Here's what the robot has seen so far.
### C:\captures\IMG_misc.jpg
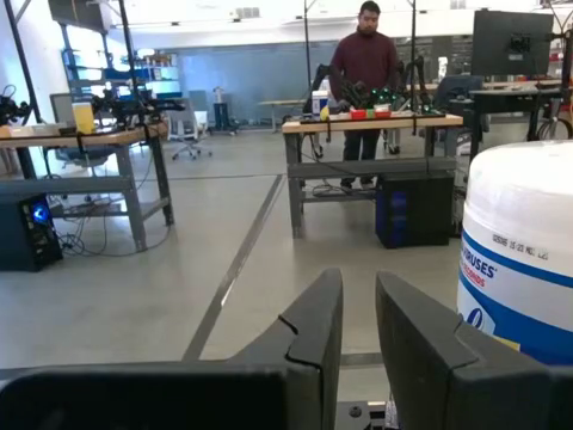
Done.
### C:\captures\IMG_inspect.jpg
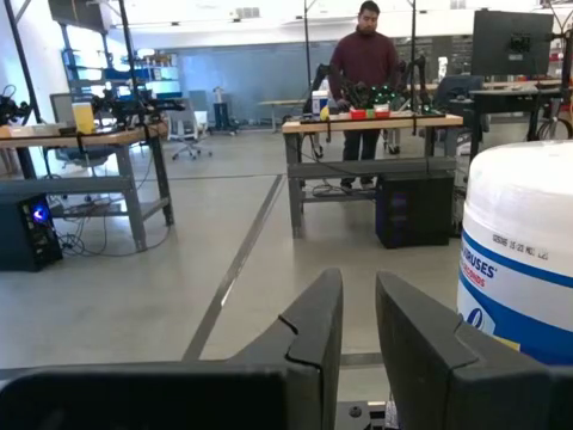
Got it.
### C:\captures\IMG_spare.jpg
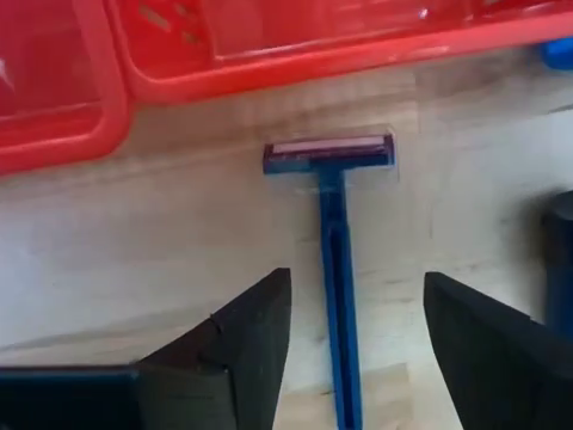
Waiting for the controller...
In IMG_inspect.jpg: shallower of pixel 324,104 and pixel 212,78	pixel 324,104
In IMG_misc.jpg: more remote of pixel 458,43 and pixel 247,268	pixel 458,43
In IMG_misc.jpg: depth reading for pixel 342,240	2.5 m
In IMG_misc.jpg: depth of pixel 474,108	2.9 m
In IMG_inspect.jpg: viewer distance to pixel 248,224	3.0 m
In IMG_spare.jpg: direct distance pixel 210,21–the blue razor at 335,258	0.1 m
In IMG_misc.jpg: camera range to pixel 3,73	3.9 m
